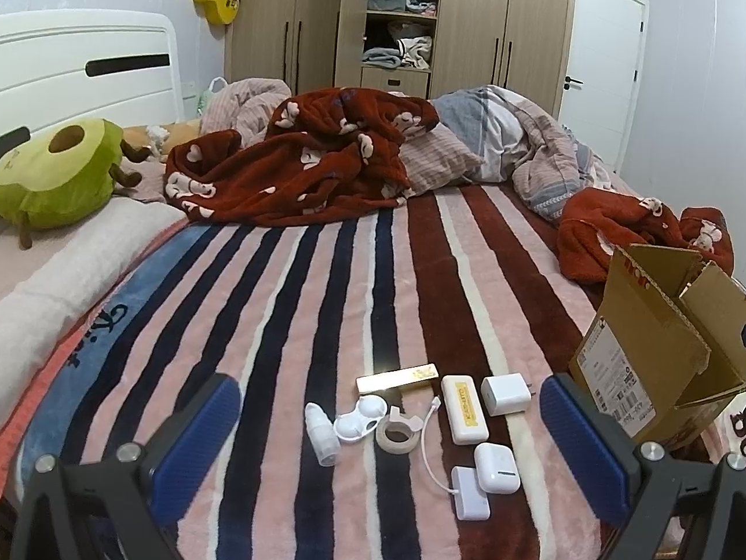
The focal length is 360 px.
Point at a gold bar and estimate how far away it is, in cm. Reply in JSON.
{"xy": [397, 377], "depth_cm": 37.0}
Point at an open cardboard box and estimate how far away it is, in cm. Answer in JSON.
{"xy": [665, 332], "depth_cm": 23.0}
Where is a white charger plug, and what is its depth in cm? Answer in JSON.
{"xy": [504, 394], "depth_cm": 34.4}
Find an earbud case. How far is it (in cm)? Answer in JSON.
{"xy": [497, 468], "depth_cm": 27.4}
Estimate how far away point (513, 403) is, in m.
0.341
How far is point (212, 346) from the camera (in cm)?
39.7
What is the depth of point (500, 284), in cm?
55.6
